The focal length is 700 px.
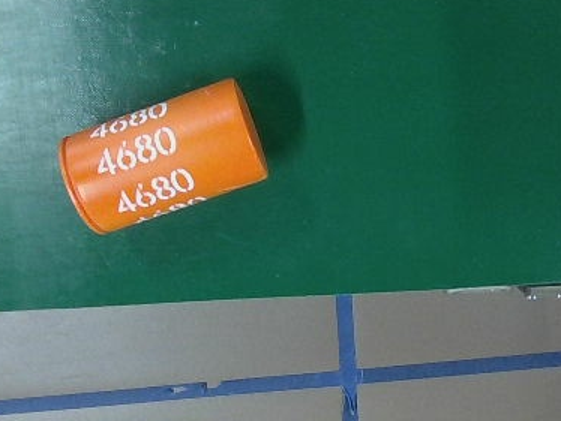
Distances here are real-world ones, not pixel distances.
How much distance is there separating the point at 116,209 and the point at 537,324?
26.4 cm

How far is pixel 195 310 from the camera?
41.8 centimetres

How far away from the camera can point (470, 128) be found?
32.8 cm

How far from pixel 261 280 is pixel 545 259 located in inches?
5.46

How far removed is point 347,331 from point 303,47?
17.9 cm

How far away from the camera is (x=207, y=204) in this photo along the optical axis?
337 mm

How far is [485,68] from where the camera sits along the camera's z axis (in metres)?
0.323

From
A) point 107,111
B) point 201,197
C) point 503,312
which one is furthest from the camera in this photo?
point 503,312

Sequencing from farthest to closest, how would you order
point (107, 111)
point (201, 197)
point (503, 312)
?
point (503, 312)
point (107, 111)
point (201, 197)

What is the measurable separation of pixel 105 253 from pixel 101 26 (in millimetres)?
106

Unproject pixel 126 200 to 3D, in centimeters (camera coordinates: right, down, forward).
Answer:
(-6.6, -0.4, 30.4)

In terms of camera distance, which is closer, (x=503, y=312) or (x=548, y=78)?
(x=548, y=78)

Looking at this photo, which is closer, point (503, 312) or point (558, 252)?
point (558, 252)

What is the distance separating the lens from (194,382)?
426mm

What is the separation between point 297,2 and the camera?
31.9 cm

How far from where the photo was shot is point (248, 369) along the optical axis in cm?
42.5

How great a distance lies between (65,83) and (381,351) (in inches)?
9.30

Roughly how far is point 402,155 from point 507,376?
180mm

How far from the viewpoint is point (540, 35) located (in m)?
0.320

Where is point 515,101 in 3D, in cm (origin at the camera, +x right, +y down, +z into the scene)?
(10.9, -5.1, 32.6)

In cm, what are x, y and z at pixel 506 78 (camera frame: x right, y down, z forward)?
(10.4, -6.1, 32.4)

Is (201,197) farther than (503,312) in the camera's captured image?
No

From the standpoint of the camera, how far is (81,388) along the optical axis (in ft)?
1.403
